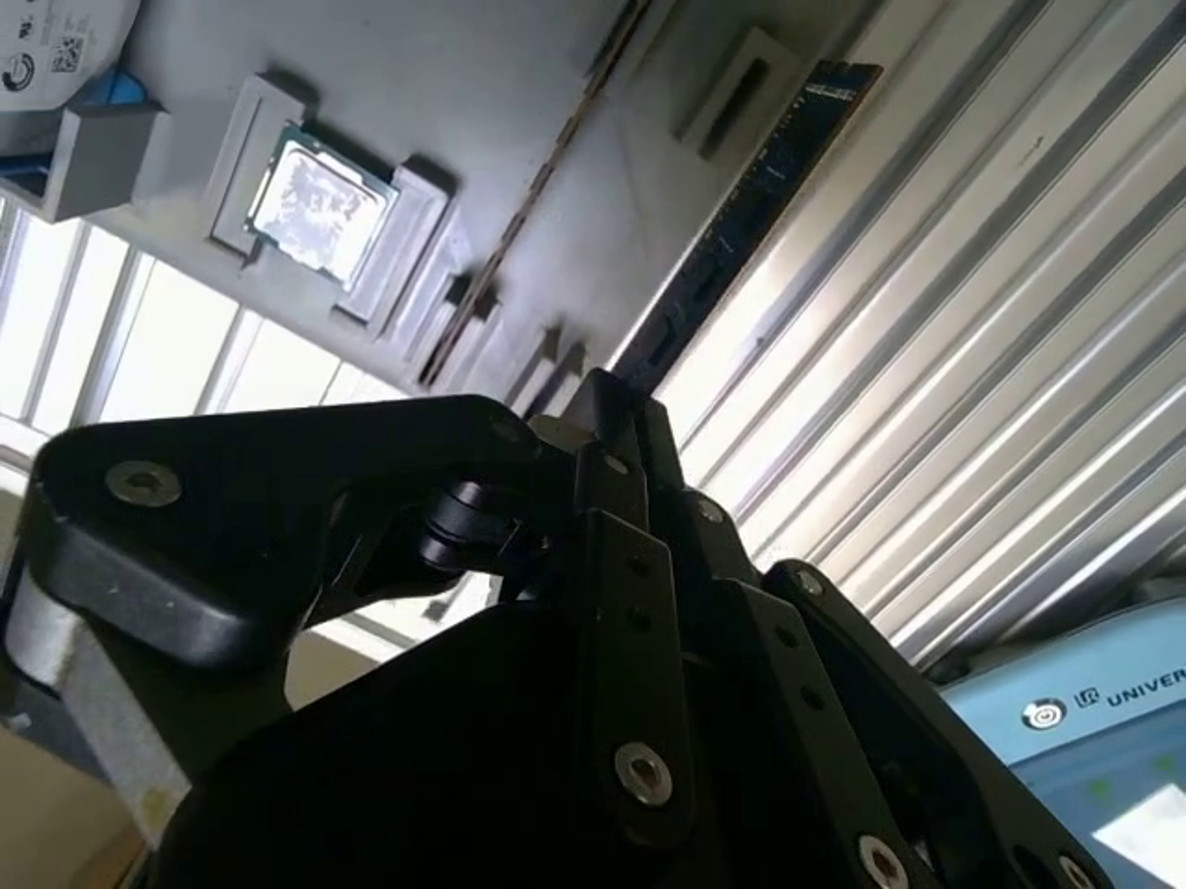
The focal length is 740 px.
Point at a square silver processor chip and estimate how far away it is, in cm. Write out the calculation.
Location: (323, 208)
Edge pixels: (265, 177), (375, 239)
Span in pixels = sqrt((375 - 265)**2 + (239 - 177)**2) = 126 px
Physical span ~ 3.6 cm
Depth = focal length * physical span / span in pixels = 740 * 3.6 / 126 = 21.1 cm
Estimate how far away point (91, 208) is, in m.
0.21
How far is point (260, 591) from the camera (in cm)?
6.9
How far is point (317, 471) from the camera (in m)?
0.08
